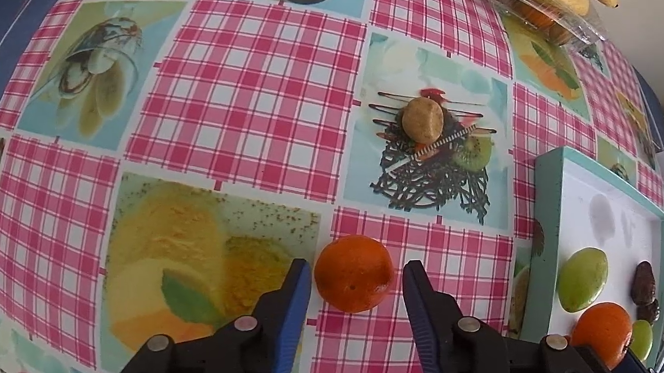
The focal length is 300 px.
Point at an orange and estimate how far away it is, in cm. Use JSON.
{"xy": [353, 272], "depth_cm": 12.2}
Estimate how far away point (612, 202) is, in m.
0.23
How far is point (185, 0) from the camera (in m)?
0.15
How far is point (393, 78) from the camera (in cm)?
18.1
